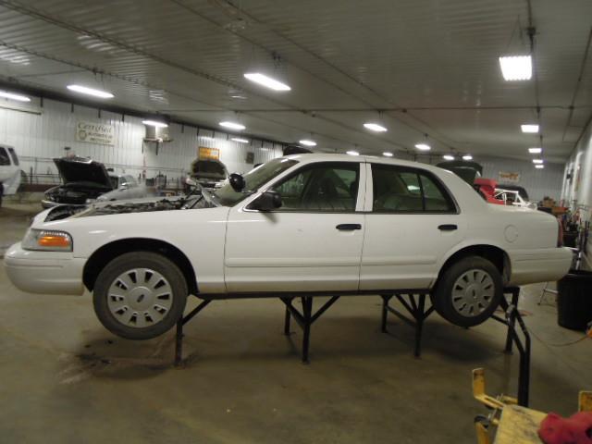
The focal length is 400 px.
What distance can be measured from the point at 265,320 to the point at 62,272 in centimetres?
222

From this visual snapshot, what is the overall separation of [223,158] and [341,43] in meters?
15.2

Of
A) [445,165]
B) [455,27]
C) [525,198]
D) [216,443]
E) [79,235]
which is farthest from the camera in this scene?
[525,198]

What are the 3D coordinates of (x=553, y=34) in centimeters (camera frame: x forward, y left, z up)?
(590, -380, 276)

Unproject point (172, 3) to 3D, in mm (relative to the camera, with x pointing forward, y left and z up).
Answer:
(5848, 1806, 3200)

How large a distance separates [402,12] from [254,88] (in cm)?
617

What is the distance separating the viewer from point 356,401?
9.29 feet

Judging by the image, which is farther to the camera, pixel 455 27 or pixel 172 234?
pixel 455 27

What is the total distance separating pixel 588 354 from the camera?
3.97 m

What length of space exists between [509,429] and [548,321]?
4.02 meters

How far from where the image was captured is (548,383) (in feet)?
10.8

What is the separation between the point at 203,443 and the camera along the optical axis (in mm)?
2287

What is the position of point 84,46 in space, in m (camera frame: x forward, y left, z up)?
(8.34, 4.41, 3.66)

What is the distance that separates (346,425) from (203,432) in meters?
0.89

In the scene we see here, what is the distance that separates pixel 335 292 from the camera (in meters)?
3.21

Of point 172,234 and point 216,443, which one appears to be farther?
point 172,234

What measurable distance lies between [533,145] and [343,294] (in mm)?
18033

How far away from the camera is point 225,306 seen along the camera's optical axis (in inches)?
189

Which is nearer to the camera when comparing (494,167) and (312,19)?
(312,19)

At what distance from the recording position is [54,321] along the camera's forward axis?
156 inches

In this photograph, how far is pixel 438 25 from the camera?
5895mm

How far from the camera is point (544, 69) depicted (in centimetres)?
752

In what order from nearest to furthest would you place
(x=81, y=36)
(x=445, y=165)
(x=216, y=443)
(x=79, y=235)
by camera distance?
(x=216, y=443) < (x=79, y=235) < (x=81, y=36) < (x=445, y=165)
